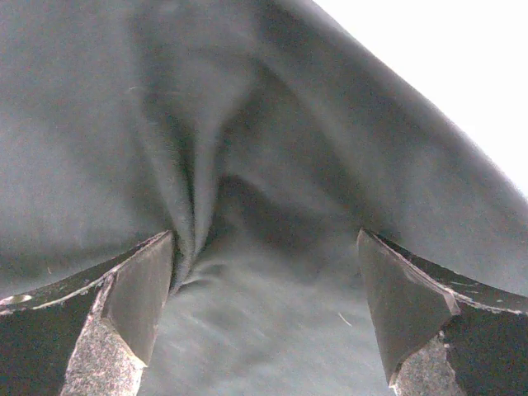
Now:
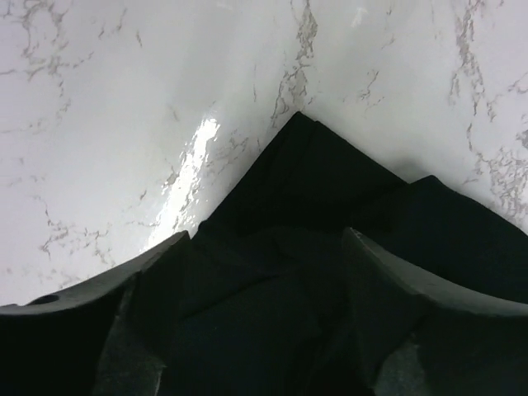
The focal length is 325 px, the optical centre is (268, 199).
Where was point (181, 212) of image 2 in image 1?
out of view
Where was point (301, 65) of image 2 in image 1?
out of view
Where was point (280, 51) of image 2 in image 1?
out of view
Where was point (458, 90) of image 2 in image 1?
out of view
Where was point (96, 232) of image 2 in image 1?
out of view
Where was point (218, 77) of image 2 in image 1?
out of view
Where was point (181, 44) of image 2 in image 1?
out of view
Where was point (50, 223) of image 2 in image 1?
out of view
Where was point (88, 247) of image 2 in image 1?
out of view
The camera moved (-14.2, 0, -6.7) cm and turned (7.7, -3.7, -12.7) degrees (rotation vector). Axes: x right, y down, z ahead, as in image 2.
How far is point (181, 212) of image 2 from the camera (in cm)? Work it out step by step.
Same point in image 1: out of view, so can't triangulate
Depth by eye ≈ 20.9 cm
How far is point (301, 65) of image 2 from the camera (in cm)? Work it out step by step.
Same point in image 1: out of view, so can't triangulate
Depth by eye ≈ 19.1 cm
